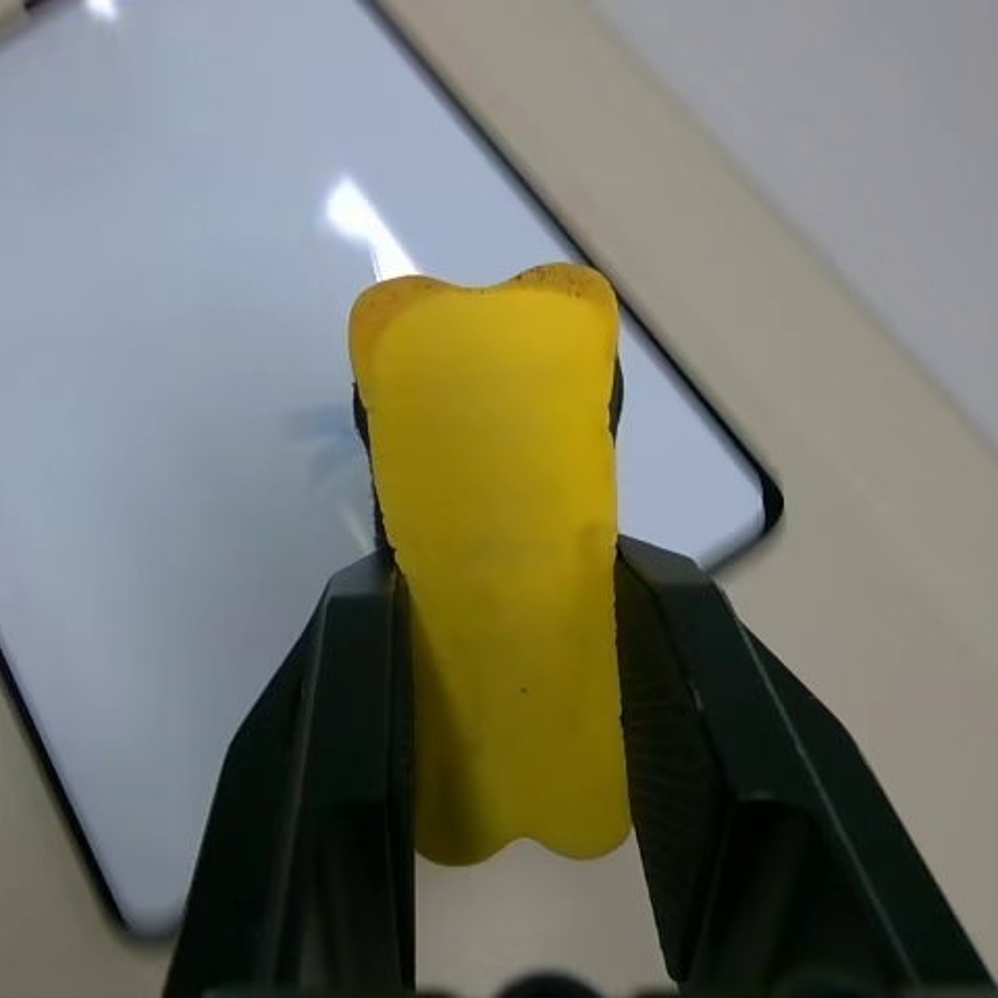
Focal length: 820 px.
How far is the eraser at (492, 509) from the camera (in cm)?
9.0
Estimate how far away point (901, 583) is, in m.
0.229
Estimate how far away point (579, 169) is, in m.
0.253
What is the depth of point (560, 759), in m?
0.087
